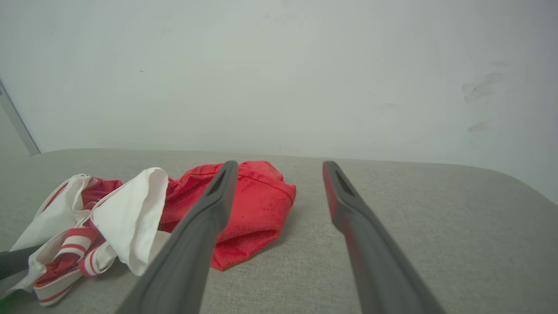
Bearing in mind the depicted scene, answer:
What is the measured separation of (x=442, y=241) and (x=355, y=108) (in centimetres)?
35.5

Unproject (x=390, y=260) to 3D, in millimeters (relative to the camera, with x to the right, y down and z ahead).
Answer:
(33, 30, 60)

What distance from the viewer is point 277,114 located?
54.9cm

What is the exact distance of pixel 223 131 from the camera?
0.598 metres

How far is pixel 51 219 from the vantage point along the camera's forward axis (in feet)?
0.686

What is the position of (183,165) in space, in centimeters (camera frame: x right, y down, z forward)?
(-17.7, 1.9, 39.7)

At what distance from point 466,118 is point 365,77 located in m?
0.258

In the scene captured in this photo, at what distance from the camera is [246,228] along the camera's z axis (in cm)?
20.3

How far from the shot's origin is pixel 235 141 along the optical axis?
0.605m

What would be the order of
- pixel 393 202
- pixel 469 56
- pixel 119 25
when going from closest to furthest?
pixel 393 202 → pixel 469 56 → pixel 119 25

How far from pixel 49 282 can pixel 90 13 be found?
652 millimetres

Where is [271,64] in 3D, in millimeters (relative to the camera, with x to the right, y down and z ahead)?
(-14, -213, 498)

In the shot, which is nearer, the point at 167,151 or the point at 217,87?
the point at 167,151

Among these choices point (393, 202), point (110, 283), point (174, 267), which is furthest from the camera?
point (393, 202)

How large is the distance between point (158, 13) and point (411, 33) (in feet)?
1.864

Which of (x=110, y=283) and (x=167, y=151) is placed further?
(x=167, y=151)

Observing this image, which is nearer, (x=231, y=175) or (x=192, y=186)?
(x=231, y=175)

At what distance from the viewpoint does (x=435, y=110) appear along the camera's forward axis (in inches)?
18.92

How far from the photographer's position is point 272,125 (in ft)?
1.856

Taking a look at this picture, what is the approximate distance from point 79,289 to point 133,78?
555 mm

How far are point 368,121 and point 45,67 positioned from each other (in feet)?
3.147

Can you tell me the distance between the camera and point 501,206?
269mm

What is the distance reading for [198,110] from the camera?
582 mm
